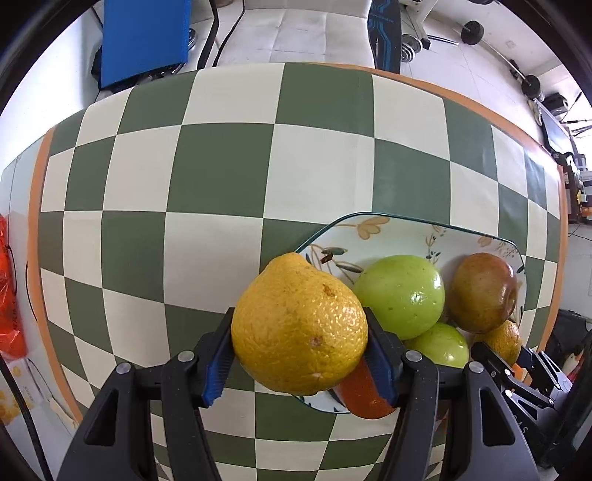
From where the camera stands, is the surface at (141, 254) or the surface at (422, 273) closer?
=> The surface at (422, 273)
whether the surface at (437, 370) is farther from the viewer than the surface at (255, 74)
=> No
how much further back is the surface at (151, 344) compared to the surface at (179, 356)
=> Around 0.092 m
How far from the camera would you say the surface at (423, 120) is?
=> Around 0.159 m
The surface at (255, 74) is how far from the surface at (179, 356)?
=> Around 0.208 m
